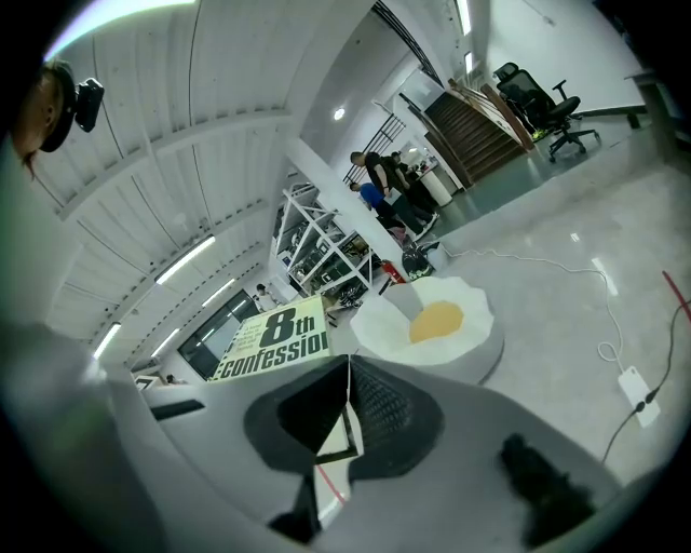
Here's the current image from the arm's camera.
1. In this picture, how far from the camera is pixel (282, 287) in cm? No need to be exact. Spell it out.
Six hundred seventeen centimetres
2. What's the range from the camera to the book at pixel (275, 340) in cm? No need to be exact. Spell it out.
Twenty-three centimetres
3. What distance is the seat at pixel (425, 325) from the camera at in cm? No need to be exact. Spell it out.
Ninety-eight centimetres
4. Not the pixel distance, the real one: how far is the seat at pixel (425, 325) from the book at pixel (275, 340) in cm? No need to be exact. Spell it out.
Ninety-nine centimetres
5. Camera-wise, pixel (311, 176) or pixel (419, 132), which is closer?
Pixel (311, 176)
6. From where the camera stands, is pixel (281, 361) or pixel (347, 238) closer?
Pixel (281, 361)
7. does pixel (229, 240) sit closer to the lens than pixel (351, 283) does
No
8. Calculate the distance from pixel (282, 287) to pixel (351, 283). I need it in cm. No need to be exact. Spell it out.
Four hundred twenty-six centimetres
